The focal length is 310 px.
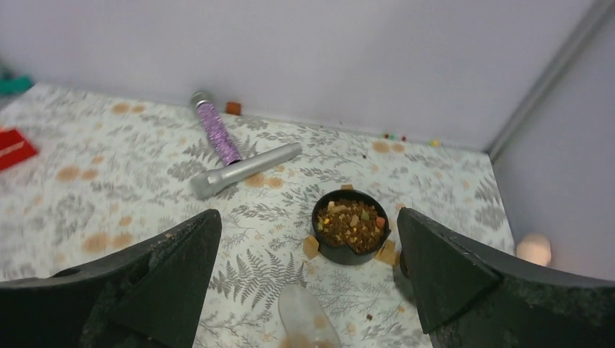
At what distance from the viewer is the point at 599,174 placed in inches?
18.35

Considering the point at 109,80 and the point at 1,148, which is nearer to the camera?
the point at 1,148

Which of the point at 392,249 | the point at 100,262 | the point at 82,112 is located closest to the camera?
the point at 100,262

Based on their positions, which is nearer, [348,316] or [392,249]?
[348,316]

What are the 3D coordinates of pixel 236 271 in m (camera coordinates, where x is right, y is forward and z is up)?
(-0.119, 0.504, -0.151)

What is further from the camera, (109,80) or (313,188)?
(109,80)

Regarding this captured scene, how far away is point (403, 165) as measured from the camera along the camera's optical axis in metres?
0.682

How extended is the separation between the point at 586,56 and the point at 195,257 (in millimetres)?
685

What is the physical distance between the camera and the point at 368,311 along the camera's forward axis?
0.480m

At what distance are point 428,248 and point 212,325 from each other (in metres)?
0.428

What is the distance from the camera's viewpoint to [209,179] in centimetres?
56.1

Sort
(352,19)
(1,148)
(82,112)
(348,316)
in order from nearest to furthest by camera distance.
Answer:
1. (348,316)
2. (352,19)
3. (1,148)
4. (82,112)

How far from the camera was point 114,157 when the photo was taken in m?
0.632

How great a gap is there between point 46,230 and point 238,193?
0.321m

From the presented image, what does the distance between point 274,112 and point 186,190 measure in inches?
10.98

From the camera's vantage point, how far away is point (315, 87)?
26.96 inches

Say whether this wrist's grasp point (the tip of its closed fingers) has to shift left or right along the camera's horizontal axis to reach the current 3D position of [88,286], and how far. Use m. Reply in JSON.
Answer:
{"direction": "left", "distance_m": 0.045}

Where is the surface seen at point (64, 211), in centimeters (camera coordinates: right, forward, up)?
(-43.4, 54.8, -6.0)

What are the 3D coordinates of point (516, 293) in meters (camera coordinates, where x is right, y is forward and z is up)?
(0.043, 0.064, -0.024)

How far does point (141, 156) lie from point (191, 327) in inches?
24.22

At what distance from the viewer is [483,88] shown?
0.632 meters

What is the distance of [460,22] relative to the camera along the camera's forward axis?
54.4 centimetres

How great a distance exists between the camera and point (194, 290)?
0.118 metres

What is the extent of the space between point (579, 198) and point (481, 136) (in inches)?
10.42

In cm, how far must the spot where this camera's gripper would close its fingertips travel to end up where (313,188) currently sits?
47.2

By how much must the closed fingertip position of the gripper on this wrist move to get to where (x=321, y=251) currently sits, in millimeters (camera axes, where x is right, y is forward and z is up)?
(19, 364, -103)

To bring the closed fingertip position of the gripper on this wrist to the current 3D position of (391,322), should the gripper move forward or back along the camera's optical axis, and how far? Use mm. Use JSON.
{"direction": "forward", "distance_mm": 323}
